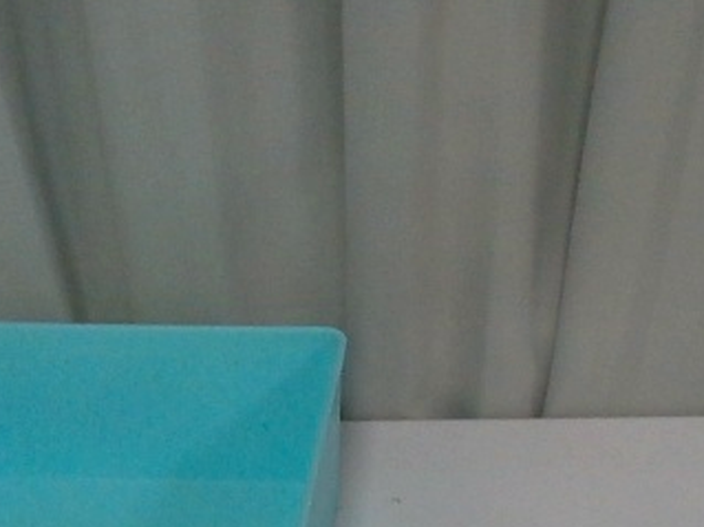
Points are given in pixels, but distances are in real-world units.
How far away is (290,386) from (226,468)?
6.9 cm

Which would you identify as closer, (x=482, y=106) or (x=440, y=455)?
(x=482, y=106)

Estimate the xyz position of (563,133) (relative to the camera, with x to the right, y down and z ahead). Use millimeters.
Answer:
(114, -69, 476)

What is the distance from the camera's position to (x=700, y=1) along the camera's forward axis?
42.1cm

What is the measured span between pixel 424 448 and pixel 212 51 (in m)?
0.26

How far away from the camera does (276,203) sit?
0.50 m

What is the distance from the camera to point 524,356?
54.2cm

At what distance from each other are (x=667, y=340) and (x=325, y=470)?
244 millimetres

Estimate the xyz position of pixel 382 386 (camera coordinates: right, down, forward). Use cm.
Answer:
(2.0, 7.9, 55.6)

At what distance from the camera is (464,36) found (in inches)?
17.55

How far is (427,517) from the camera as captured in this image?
0.48 meters

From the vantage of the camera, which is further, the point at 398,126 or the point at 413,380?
the point at 413,380

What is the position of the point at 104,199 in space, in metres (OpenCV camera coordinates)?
(-0.136, -0.034, 0.507)

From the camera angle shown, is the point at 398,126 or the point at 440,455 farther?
the point at 440,455

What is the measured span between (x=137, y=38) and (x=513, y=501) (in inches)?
12.36

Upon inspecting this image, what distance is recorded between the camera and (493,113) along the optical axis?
1.526 feet

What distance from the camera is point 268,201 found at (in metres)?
0.50

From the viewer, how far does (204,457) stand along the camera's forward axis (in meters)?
0.51

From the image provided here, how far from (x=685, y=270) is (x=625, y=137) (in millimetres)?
95

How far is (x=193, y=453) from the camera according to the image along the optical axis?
0.51m

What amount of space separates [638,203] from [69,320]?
13.14 inches
